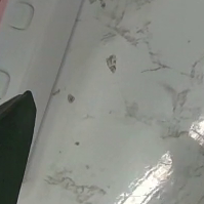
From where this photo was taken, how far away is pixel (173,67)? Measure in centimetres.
Roughly 22.1 cm from the viewpoint.
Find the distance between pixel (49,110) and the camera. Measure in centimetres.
Approximately 25.6 cm.
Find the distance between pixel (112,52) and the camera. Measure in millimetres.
The camera is 240 mm from pixel (112,52).
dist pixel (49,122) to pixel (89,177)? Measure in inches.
Roughly 1.7 in in a straight line.
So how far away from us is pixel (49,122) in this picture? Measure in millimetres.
The camera is 255 mm from pixel (49,122).
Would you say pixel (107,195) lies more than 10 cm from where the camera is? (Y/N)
Y
